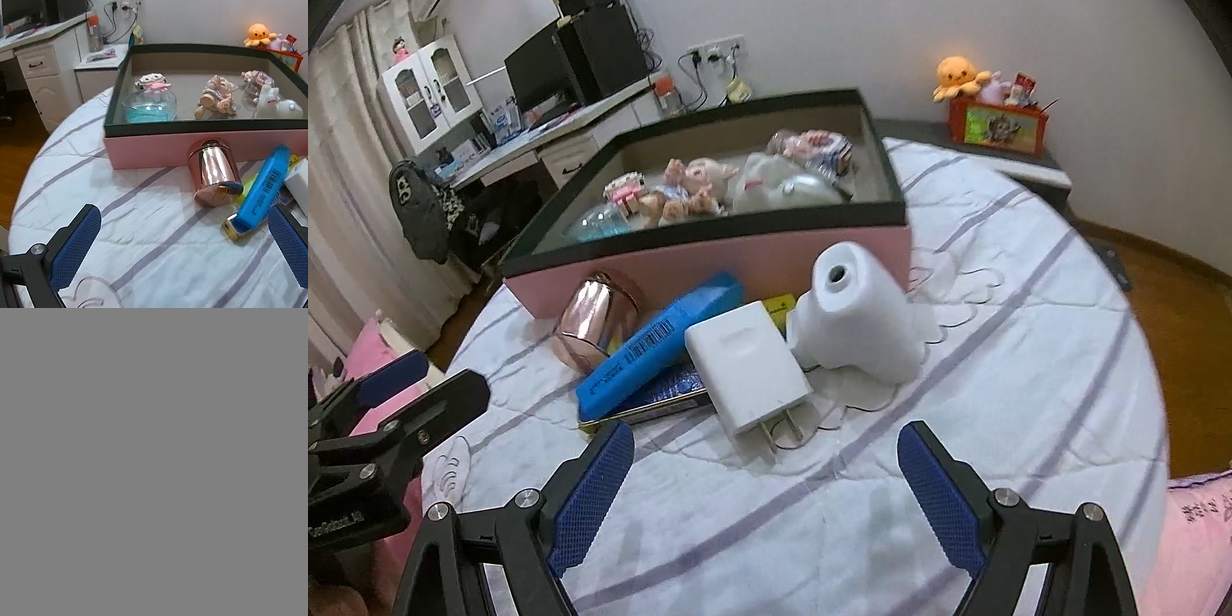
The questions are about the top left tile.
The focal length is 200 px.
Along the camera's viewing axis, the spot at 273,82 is 0.320 m out.
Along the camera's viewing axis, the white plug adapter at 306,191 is 0.149 m out.
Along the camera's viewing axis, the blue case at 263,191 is 0.159 m out.
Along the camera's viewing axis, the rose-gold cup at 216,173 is 0.161 m out.
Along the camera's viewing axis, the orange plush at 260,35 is 0.929 m out.
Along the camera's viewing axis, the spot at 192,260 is 0.148 m out.
